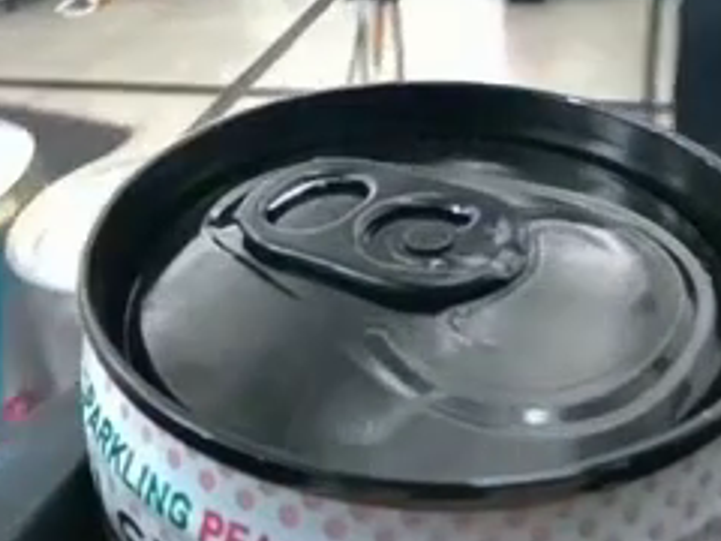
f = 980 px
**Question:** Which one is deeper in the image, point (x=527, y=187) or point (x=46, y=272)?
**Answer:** Point (x=46, y=272)

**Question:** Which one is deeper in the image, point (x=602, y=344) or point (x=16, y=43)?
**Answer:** Point (x=16, y=43)

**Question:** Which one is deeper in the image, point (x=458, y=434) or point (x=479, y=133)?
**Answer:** Point (x=479, y=133)

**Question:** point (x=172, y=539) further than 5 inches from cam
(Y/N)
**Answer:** N

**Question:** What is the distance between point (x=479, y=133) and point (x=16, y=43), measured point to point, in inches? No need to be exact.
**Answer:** 148 inches

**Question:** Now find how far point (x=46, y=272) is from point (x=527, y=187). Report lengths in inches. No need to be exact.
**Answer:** 5 inches

